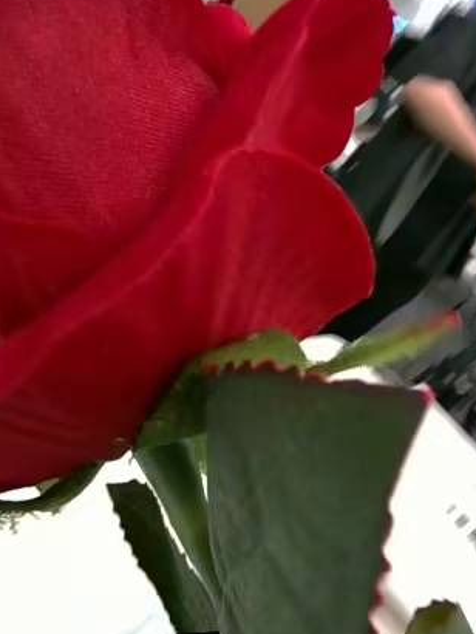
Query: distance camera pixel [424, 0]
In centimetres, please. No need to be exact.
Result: 214
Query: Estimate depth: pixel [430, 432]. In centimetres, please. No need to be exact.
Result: 89
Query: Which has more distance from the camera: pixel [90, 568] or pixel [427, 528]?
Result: pixel [427, 528]
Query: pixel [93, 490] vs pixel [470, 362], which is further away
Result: pixel [470, 362]
